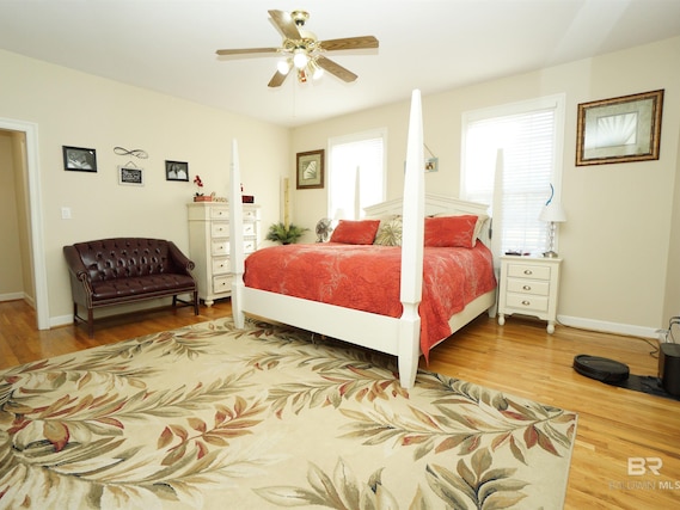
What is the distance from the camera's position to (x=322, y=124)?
5532 mm

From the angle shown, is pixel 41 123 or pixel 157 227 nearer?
pixel 41 123

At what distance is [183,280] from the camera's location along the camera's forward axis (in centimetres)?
386

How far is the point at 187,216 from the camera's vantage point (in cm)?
461

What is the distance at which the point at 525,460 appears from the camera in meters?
1.63

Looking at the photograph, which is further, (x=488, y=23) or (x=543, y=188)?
(x=543, y=188)

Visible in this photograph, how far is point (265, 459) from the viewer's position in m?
1.59

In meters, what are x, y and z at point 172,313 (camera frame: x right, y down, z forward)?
(-2.03, 0.71, 4.08)

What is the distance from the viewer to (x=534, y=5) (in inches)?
100

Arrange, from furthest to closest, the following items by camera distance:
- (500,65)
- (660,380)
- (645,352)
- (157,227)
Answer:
(157,227) > (500,65) > (645,352) > (660,380)

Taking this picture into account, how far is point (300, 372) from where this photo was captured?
2503 millimetres

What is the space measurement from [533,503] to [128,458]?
1.75 metres

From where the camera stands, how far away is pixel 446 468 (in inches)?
61.2

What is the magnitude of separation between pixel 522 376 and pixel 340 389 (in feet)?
4.31

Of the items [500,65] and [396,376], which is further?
[500,65]

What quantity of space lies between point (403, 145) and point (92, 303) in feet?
13.3

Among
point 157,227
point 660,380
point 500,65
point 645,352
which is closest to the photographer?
point 660,380

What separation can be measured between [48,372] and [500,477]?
9.76 ft

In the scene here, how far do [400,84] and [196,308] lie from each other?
11.5 ft

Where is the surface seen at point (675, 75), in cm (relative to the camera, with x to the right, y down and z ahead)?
(286, -153, 308)

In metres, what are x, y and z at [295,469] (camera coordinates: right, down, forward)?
(-0.20, 0.96, 1.53)

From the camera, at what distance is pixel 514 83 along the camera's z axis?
3821 mm

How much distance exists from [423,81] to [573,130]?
5.25ft
